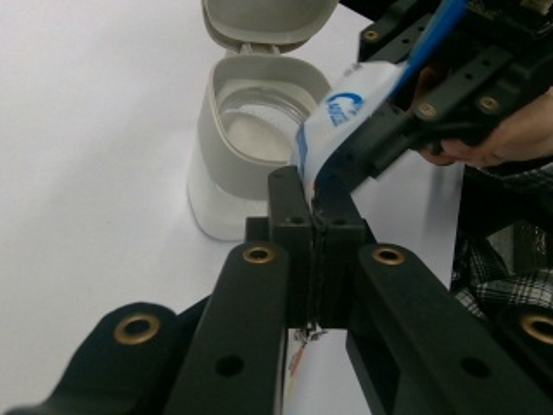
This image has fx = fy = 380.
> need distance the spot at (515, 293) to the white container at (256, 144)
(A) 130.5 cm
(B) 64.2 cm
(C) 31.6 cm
(C)
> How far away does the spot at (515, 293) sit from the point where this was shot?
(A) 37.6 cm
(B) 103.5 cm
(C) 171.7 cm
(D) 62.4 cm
(A)
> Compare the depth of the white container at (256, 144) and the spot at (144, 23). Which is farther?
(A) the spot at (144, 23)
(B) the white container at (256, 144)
(A)
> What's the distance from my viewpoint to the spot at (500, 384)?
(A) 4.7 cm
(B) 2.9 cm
(A)
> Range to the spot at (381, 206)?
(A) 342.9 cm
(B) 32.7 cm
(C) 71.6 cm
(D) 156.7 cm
(B)
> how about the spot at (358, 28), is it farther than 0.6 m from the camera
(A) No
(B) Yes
(A)
